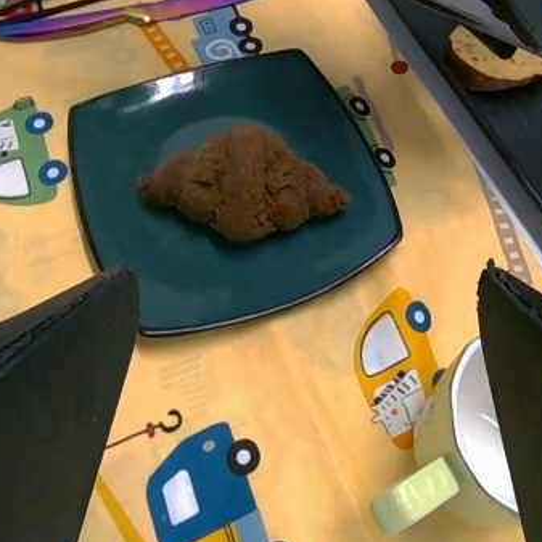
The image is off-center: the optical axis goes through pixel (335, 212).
**From the gripper camera's point of view, where exactly is the cut bread slice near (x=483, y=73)? Please answer with x, y, z in metres using the axes x right, y up, z forward.**
(0.109, 0.102, 0.463)

